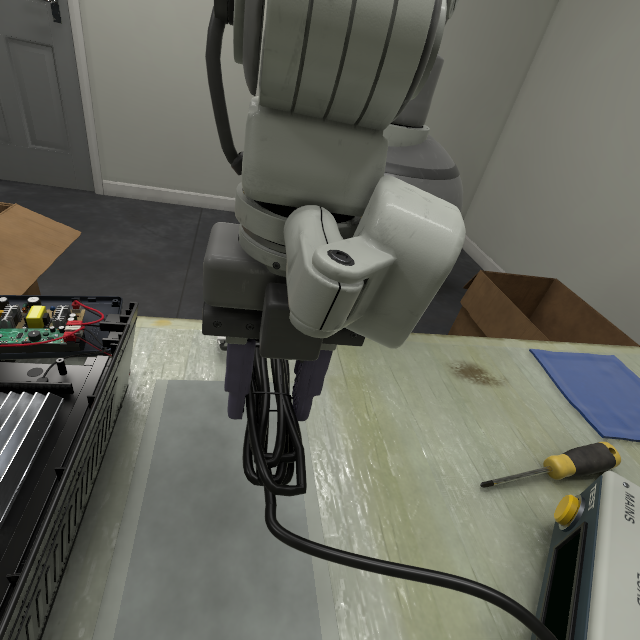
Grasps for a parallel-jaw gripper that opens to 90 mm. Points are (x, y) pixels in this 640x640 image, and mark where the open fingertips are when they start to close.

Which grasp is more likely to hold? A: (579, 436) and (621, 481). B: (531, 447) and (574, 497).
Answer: B

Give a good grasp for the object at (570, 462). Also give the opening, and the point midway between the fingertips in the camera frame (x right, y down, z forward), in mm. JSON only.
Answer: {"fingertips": [[533, 455], [561, 490]], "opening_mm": 47, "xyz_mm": [273, 183, 460]}

